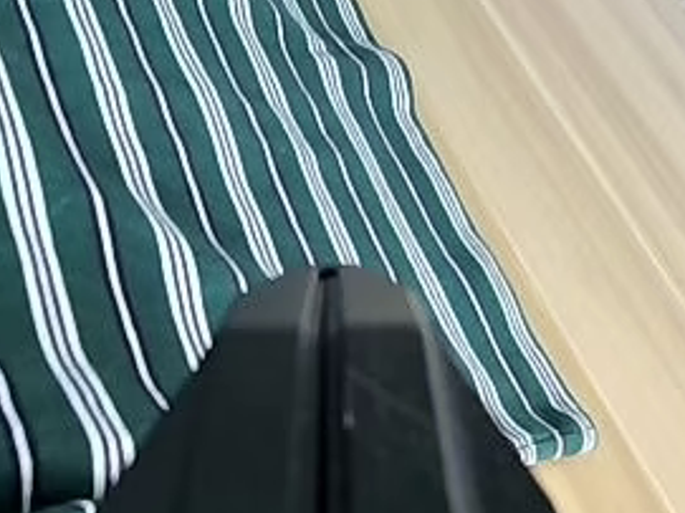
> What distance is the spot at 299,3 from the camera at in inches? Just the number.
14.2
> What distance is the spot at 329,299 from the camera at in inches? Just the number.
3.1
> What distance is the spot at 221,112 from the camera at in inches? Just the number.
11.0
